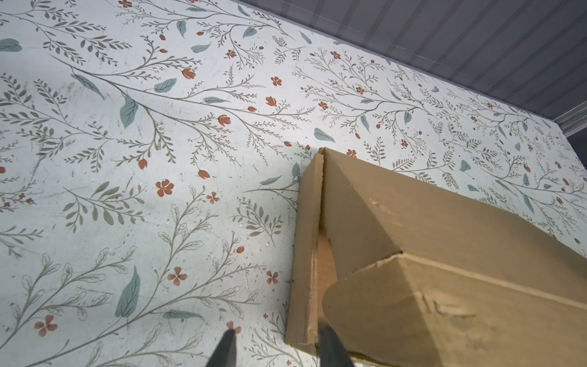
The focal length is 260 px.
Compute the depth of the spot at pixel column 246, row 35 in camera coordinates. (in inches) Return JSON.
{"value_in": 15.3}
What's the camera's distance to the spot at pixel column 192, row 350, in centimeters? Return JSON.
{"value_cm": 18.7}
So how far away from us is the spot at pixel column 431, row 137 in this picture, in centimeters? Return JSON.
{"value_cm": 44.3}
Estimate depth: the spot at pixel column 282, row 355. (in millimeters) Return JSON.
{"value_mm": 209}
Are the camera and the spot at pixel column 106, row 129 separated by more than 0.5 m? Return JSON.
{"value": false}
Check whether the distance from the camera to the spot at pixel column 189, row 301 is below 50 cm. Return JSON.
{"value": true}
